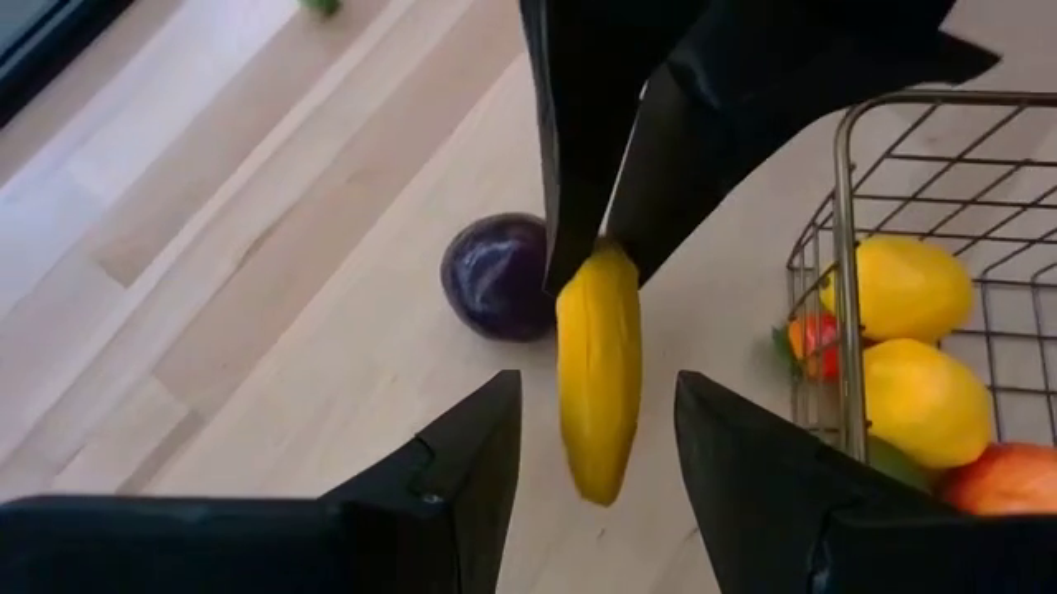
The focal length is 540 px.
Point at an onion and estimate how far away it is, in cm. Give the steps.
Location: (501, 274)
Endpoints: (489, 216), (502, 339)
Size in the image = sqrt((502 - 489)^2 + (339 - 216)^2) = 124 px
Actual size: about 6.0 cm
Distance = focal length * actual size / size in the image = 540 * 6.0 / 124 = 26.1 cm
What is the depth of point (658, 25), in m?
0.078
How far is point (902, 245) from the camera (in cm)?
24.7
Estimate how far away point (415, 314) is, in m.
0.297
